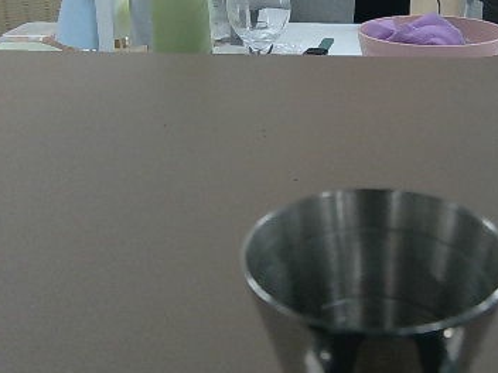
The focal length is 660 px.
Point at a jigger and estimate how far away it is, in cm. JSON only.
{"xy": [378, 284], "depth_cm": 13.9}
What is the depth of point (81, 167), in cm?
43.1
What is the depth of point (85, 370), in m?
0.251
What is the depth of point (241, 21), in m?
0.775
